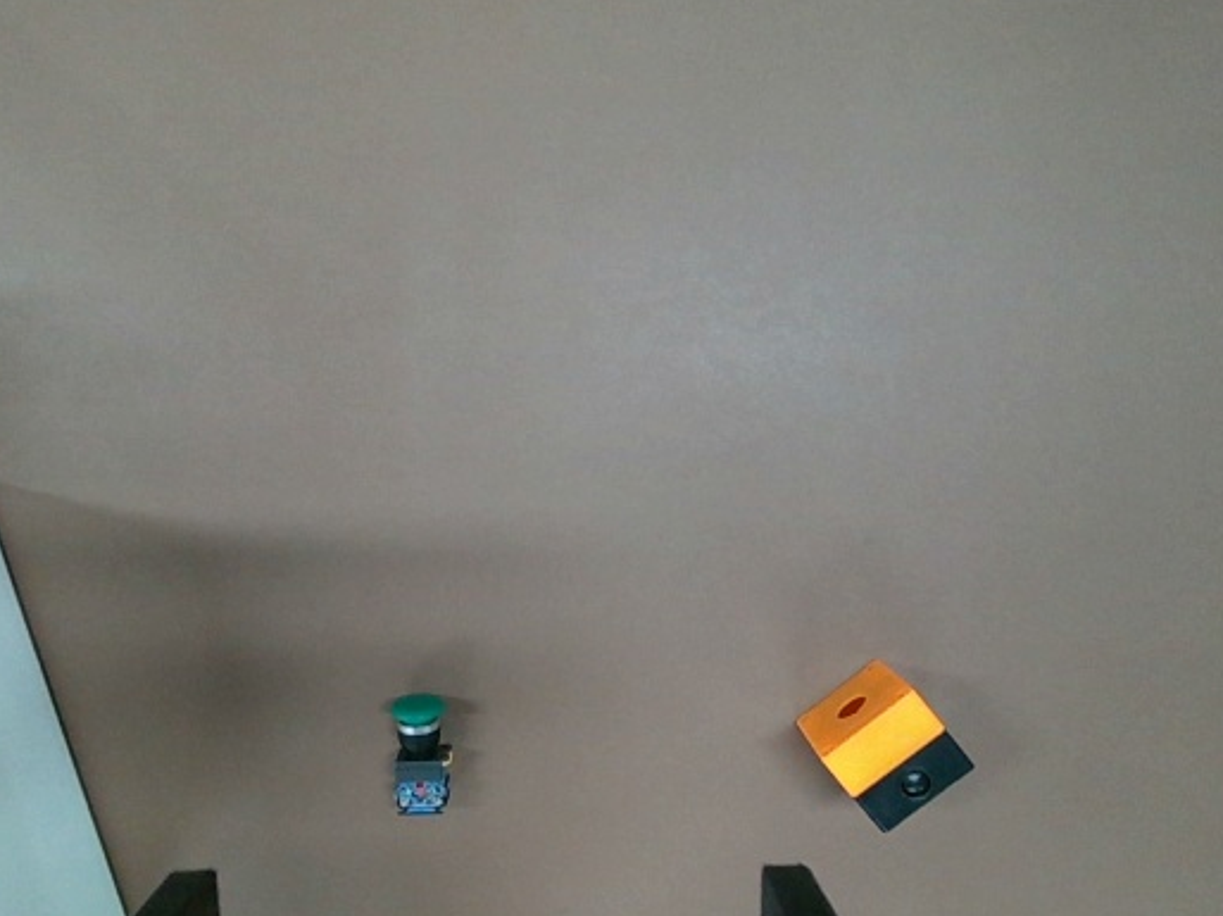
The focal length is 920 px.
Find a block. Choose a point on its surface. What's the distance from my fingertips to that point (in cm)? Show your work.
Where the fingertips would meet: pixel (489, 883), depth ≈ 16.4 cm
Block: pixel (891, 753), depth ≈ 57.1 cm
Ahead = object depth - fingertip depth = 57.1 - 16.4 = 40.7 cm
Right of the fingertips ≈ 22.3 cm
Down from the fingertips ≈ 6.7 cm
Total distance = √(ahead² + right² + down²) = √(40.7² + 22.3² + 6.7²) = 46.9 cm
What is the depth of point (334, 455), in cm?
62.8
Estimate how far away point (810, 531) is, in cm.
62.4
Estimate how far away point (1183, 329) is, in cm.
59.3
